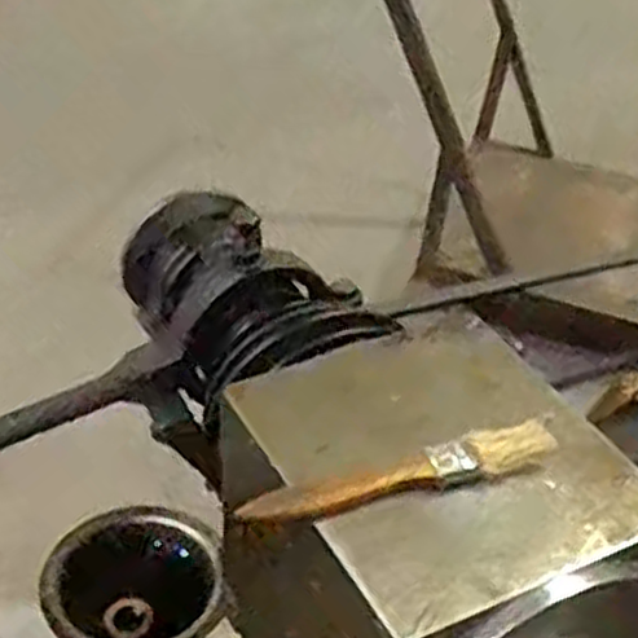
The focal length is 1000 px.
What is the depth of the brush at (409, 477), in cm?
45.4
